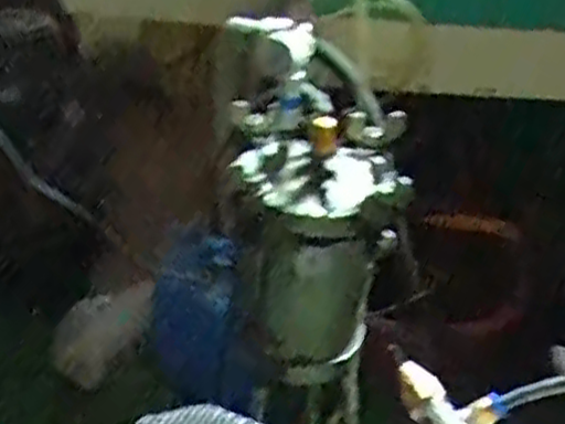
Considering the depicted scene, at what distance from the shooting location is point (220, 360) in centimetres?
113.8

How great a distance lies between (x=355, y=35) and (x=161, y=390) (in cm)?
71.0

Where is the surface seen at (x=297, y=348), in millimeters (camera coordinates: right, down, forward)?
(18, 167, 994)

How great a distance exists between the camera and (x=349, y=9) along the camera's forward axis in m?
1.02

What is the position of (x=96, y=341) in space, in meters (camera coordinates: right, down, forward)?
(-0.324, 0.226, 1.403)

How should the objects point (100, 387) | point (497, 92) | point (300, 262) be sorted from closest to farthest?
point (300, 262) < point (497, 92) < point (100, 387)

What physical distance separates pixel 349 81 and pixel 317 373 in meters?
0.40

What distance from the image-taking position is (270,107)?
3.099 feet

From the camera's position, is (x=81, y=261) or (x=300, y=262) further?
(x=81, y=261)

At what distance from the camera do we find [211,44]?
4.471 ft

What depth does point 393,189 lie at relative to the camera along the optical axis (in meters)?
0.85

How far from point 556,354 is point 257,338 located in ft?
1.66

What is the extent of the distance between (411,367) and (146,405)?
106.0cm

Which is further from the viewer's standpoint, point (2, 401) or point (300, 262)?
point (2, 401)

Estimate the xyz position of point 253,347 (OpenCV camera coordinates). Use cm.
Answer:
(-3.8, 17.8, 106.3)

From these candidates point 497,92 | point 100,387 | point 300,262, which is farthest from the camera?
point 100,387

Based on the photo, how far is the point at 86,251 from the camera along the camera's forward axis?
1.36 metres

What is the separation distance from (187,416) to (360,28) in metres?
0.68

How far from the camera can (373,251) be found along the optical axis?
0.91 metres

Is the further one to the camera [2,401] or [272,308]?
[2,401]

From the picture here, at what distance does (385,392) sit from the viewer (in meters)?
1.47

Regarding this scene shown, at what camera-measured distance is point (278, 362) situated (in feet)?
3.40

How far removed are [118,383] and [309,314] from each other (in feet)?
1.92
